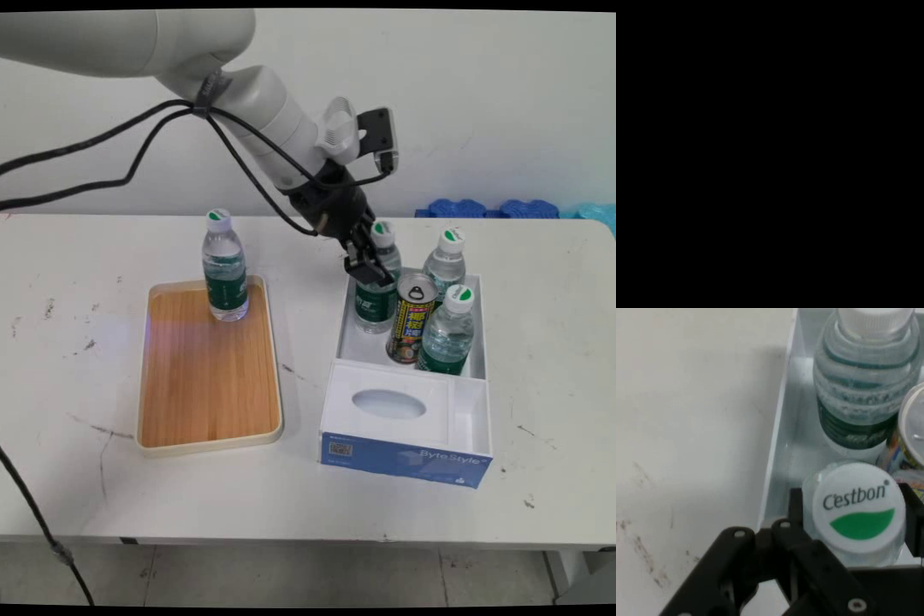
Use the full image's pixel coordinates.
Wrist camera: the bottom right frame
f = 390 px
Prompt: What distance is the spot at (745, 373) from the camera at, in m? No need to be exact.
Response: Roughly 0.35 m.

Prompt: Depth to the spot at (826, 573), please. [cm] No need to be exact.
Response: Approximately 10 cm.

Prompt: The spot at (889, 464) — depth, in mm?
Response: About 223 mm from the camera.

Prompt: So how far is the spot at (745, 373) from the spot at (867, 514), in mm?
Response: I get 220 mm.

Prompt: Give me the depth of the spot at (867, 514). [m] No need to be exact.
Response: 0.16 m, roughly.

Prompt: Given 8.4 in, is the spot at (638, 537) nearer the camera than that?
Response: no

